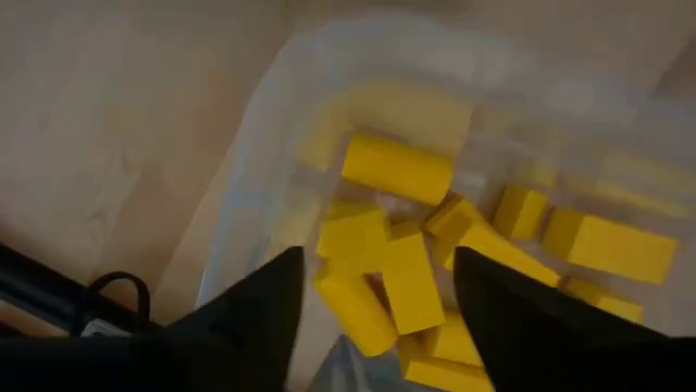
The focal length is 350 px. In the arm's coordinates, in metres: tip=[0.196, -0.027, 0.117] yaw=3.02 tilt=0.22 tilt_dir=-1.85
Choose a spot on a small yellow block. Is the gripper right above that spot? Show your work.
Small yellow block: pixel (407, 271)
Spot straight below the gripper: (363, 211)
Error right in the image ≈ 0.025 m
Error up in the image ≈ -0.035 m
Image right, in the arm's axes = (cos(yaw), sin(yaw)) = (cos(3.02), sin(3.02)) = (-0.993, 0.121)
Image up, in the arm's axes = (-sin(yaw), cos(yaw)) = (-0.121, -0.993)
Move = error right × image right + error up × image up = 0.025 × (-0.993, 0.121) + (-0.035) × (-0.121, -0.993) = (-0.021, 0.038) m
Target = tip + move = (0.196, -0.027) + (-0.021, 0.038) = (0.175, 0.011) m
Length of the move = √((-0.021)² + 0.038²) = 0.043 m
Lined up (within 0.02 m)? 0.043 ≥ 0.02, so no
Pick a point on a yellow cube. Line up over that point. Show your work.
Yellow cube: pixel (579, 288)
Spot straight below the gripper: (363, 211)
Error right in the image ≈ 0.139 m
Error up in the image ≈ -0.051 m
Image right, in the arm's axes = (cos(yaw), sin(yaw)) = (cos(3.02), sin(3.02)) = (-0.993, 0.121)
Image up, in the arm's axes = (-sin(yaw), cos(yaw)) = (-0.121, -0.993)
Move = error right × image right + error up × image up = 0.139 × (-0.993, 0.121) + (-0.051) × (-0.121, -0.993) = (-0.132, 0.067) m
Target = tip + move = (0.196, -0.027) + (-0.132, 0.067) = (0.064, 0.040) m
Length of the move = √((-0.132)² + 0.067²) = 0.148 m
Lined up already (within 0.02 m)? 0.148 ≥ 0.02, so no
